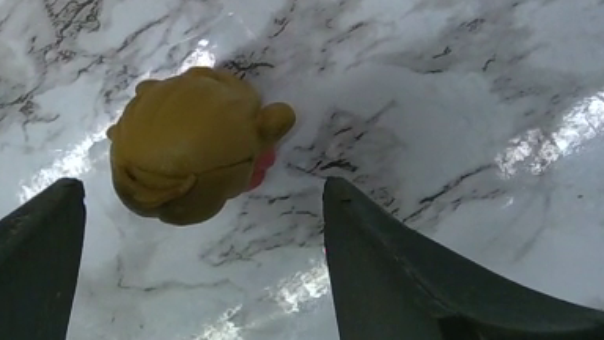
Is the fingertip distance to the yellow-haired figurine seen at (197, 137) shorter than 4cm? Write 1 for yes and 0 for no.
1
